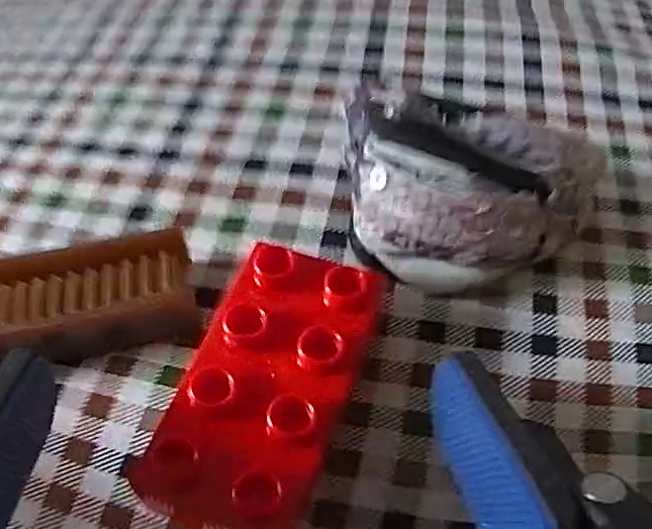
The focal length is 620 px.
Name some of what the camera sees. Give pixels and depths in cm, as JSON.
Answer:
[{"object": "flat red brick", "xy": [274, 399], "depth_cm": 11.8}, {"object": "brown comb", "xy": [31, 303], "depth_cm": 14.4}]

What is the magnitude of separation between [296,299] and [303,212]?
47 millimetres

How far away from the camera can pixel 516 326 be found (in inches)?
5.92

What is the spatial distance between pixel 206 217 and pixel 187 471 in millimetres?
84

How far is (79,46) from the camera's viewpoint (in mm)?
235

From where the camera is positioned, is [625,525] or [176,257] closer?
[625,525]

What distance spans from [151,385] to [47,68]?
0.512ft

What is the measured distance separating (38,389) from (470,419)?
0.08 m

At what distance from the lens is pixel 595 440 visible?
0.13m

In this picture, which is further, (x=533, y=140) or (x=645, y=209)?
(x=645, y=209)

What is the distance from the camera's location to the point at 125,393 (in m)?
0.14

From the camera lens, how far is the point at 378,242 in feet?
0.51

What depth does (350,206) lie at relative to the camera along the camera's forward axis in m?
0.18

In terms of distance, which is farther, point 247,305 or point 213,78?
point 213,78

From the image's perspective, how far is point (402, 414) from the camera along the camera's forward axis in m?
0.14

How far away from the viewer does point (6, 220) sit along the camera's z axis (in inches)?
6.99

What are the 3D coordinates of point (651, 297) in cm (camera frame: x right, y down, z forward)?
(8.9, 1.1, 15.2)

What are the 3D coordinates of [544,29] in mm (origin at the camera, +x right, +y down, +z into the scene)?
(89, -89, 222)
